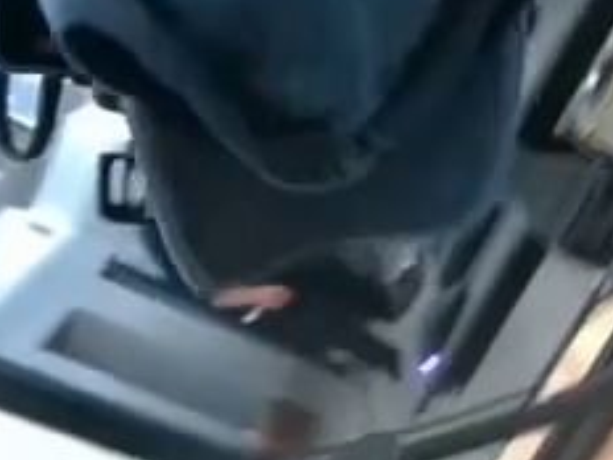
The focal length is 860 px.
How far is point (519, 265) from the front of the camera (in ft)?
3.72

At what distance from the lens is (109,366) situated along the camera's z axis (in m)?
5.73

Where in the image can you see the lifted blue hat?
[284, 38]

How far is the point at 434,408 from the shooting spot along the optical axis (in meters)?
1.24

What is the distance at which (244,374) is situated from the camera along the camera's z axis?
5948 mm

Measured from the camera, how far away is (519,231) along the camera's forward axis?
1130 mm

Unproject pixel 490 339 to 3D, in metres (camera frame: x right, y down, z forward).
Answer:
(0.254, 0.151, 1.165)

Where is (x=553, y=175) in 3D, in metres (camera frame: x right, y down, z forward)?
(0.214, -0.048, 0.730)

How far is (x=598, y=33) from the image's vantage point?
104.6cm

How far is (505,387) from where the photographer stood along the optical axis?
1.13 meters

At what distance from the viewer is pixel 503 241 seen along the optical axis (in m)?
1.15
